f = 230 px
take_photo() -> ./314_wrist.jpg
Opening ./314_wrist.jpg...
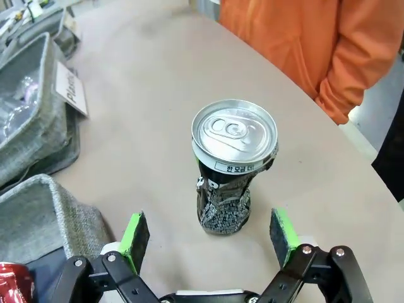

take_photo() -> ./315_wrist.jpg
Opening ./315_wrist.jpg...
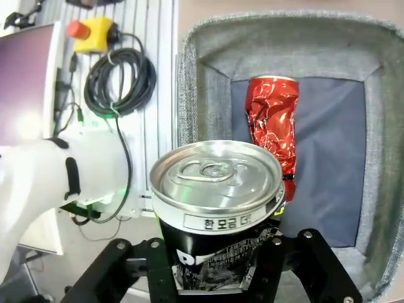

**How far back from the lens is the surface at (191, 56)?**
Its depth is about 19.7 cm.

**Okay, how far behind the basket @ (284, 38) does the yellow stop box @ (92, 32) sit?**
The gap is 18.8 cm.

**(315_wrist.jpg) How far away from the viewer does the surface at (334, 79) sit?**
I'd estimate 21.9 cm.

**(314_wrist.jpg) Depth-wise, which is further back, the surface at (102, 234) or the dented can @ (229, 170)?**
The surface at (102, 234) is the more distant one.

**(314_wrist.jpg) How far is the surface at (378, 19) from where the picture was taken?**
About 24.1 cm from the camera.

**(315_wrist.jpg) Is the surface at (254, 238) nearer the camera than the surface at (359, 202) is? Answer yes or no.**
Yes.

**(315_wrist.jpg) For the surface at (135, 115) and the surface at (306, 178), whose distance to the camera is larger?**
The surface at (135, 115), I'd say.

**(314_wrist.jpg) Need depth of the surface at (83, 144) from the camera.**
I'd say 31.5 cm.

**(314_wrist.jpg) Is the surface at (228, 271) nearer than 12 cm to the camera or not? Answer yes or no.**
No.

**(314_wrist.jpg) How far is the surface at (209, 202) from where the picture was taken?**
That's 18.9 cm.

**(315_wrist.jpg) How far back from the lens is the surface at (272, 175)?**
10.6 cm or so.

